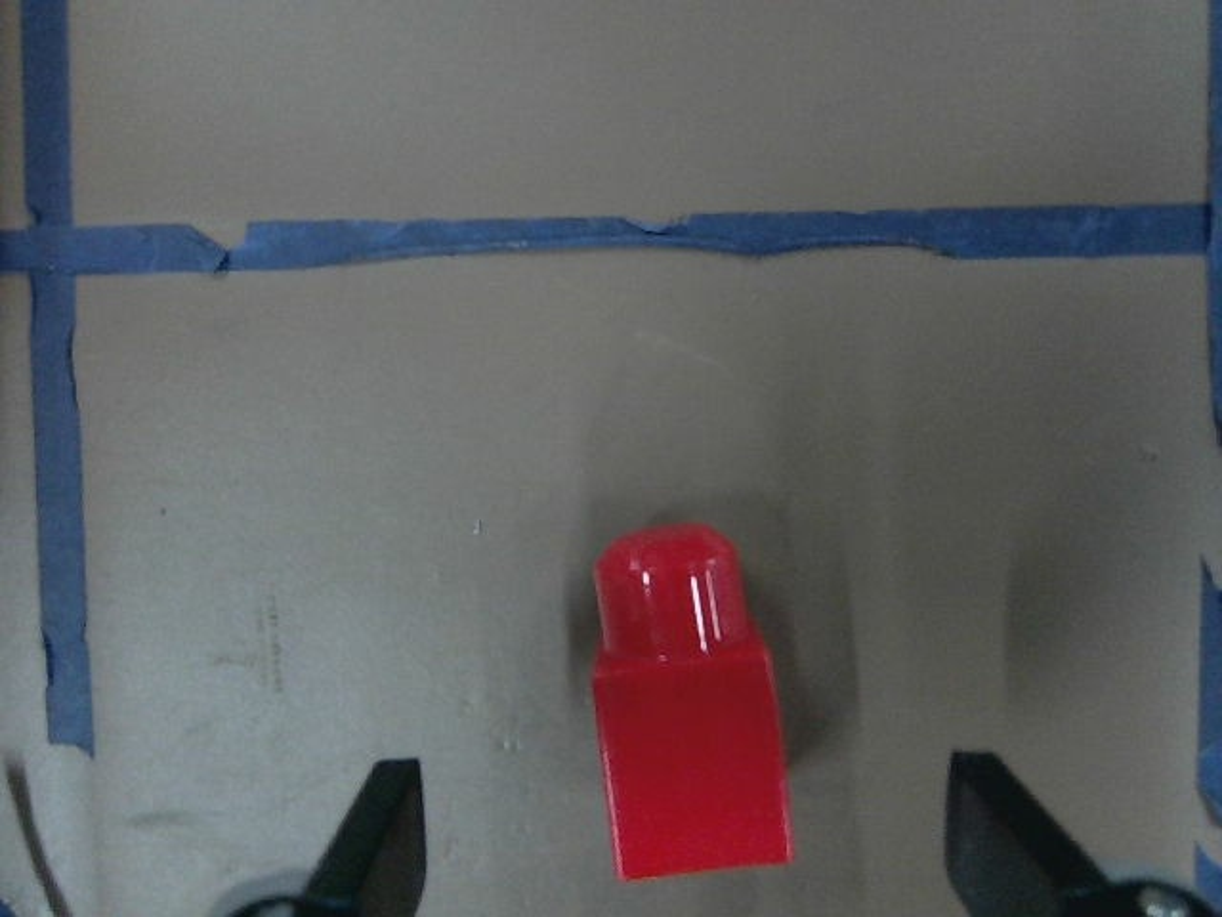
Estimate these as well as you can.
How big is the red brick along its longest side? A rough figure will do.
60mm
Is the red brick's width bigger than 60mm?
No
